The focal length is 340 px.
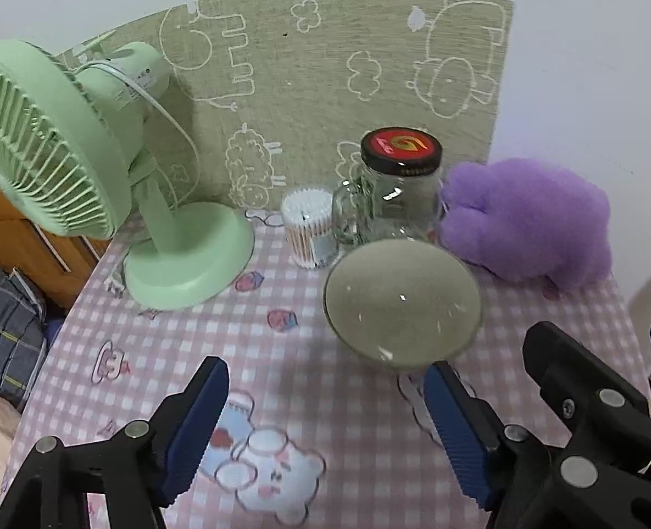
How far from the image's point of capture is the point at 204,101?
0.344 metres

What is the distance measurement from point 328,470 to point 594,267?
349mm

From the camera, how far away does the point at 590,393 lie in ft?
0.195

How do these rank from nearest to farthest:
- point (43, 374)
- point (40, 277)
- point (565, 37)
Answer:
point (565, 37) → point (43, 374) → point (40, 277)

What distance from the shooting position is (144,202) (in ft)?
1.033

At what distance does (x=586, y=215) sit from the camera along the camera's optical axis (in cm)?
28.3

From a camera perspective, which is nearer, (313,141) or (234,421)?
(234,421)

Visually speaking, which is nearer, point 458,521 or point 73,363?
point 458,521

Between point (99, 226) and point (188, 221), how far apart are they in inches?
7.13

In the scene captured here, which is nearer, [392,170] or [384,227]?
[392,170]

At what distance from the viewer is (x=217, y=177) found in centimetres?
42.5

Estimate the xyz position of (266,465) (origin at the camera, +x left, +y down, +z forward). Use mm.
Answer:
(47, 160, 234)

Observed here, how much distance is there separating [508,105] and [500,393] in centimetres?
29.2

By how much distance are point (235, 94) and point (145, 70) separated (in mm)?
114

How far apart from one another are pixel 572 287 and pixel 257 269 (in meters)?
0.365

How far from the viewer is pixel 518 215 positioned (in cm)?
30.5

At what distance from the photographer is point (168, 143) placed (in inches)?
15.31

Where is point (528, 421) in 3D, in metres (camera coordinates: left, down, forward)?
(-0.179, 0.137, 0.236)

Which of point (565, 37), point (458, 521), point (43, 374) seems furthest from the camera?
point (43, 374)

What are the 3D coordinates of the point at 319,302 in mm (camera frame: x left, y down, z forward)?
(6, 38, 340)

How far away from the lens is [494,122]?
0.315 metres

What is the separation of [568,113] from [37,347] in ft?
3.650

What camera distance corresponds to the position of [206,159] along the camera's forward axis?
1.330ft
